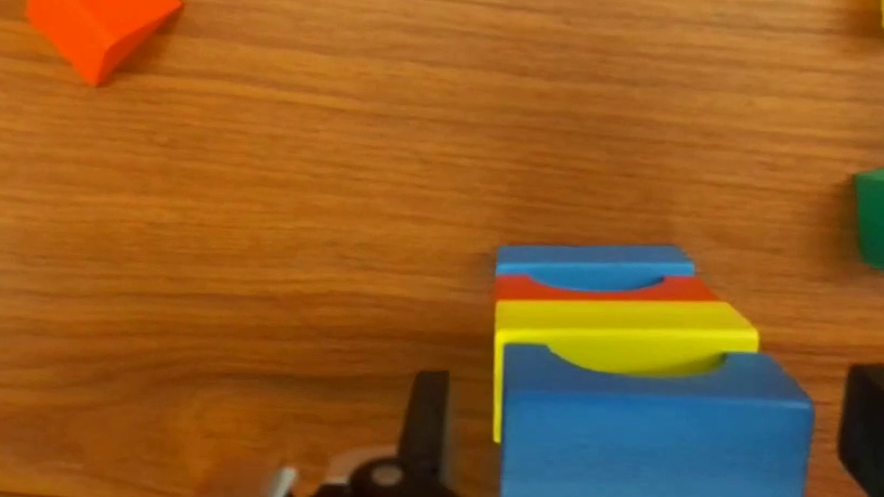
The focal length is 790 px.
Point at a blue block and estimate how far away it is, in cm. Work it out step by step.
Position in the image: (632, 452)
Opposite edges: (502, 433), (808, 445)
Apparent size = sqrt((808 - 502)**2 + (445 - 433)**2) = 306 px
Actual size ~ 5.9 cm
Distance from the camera = focal length * actual size / apparent size = 790 * 5.9 / 306 = 15.2 cm
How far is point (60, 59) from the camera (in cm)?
25.0
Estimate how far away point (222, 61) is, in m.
0.25
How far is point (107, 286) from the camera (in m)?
0.27
